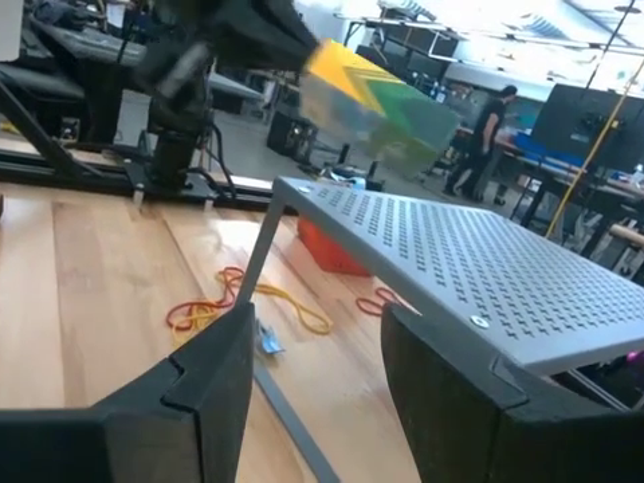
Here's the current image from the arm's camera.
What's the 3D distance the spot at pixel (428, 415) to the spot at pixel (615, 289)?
Around 37.4cm, point to point.
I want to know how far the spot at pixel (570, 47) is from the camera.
Approximately 461.0cm.
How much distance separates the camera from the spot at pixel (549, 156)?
Its depth is about 311.2cm.
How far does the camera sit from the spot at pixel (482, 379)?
Close to 7.1cm.
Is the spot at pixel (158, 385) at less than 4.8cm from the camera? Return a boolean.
False
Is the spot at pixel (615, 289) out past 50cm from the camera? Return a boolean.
False
